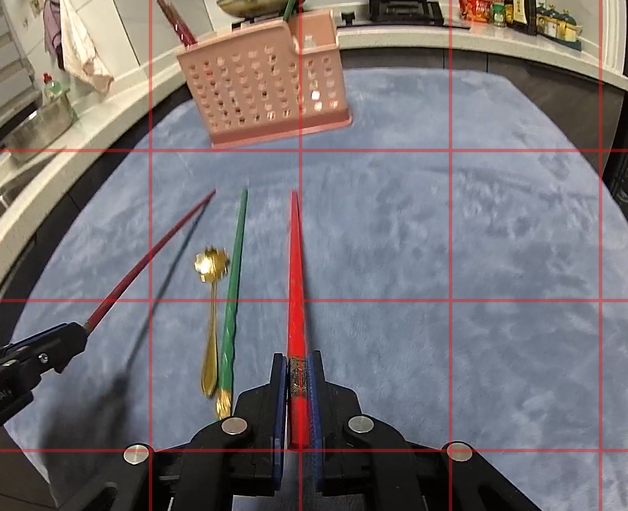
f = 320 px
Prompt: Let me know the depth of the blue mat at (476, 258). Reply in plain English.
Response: About 0.209 m from the camera.

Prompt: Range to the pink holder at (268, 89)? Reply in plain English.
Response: It's roughly 0.330 m from the lens.

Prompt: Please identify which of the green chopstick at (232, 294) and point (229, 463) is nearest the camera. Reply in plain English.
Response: Point (229, 463) is closer.

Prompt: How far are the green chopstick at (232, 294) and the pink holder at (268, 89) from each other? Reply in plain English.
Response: Approximately 0.246 m.

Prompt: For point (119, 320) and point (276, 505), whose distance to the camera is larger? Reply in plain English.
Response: Probably point (119, 320).

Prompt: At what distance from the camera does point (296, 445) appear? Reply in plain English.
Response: Point (296, 445) sits about 0.099 m away.

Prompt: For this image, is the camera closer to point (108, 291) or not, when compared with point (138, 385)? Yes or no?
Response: no

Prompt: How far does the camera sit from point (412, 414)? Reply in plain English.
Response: Roughly 0.150 m.

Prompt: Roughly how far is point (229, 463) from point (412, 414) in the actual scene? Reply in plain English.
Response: Roughly 0.121 m in a straight line.

